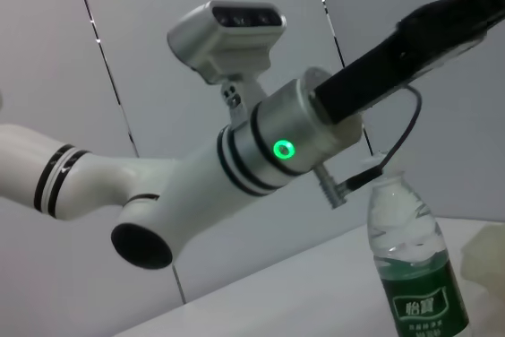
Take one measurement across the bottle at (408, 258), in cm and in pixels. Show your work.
Physical span ≈ 5.8 cm
Edges: (377, 268), (446, 247)
Apparent span = √((446 - 377)² + (268 - 247)²) = 72 px
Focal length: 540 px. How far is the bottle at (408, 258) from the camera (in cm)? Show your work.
Depth = focal length × physical span / apparent span = 540 × 5.8 / 72 = 43.5 cm
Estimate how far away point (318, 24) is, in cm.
100.8
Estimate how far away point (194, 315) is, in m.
0.790
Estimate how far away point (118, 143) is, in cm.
86.9
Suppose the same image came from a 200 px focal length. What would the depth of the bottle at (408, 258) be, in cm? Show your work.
Depth = focal length × physical span / apparent span = 200 × 5.8 / 72 = 16.1 cm
